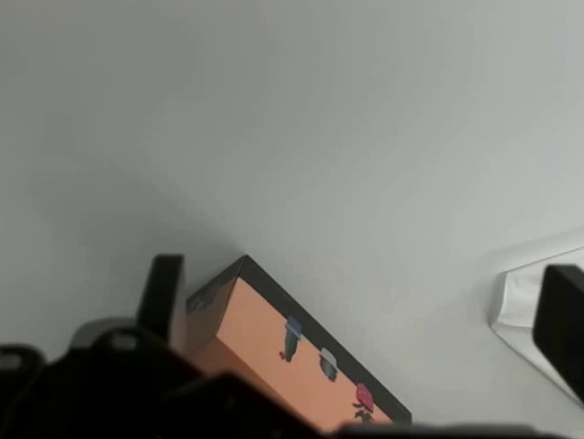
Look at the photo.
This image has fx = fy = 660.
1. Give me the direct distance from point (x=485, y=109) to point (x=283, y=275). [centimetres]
22.7 centimetres
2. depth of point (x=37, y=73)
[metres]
0.543 metres
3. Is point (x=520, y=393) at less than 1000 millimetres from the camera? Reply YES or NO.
YES
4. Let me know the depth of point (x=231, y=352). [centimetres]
50.1 centimetres
